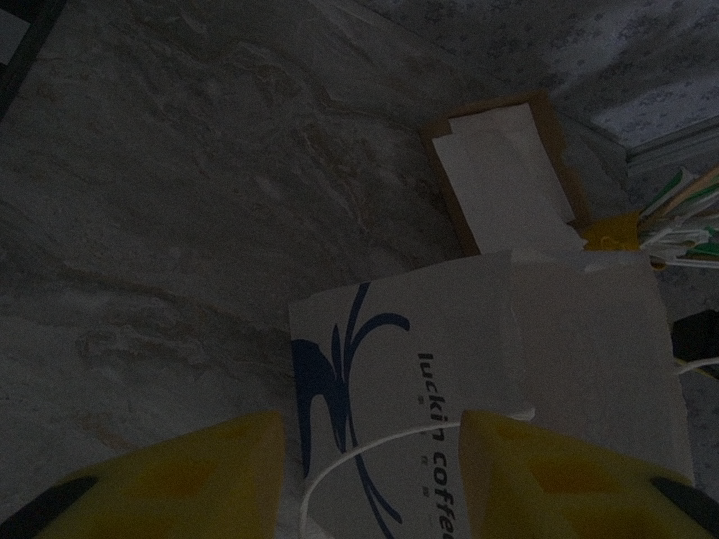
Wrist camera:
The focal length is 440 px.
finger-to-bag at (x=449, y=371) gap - 5.8in.
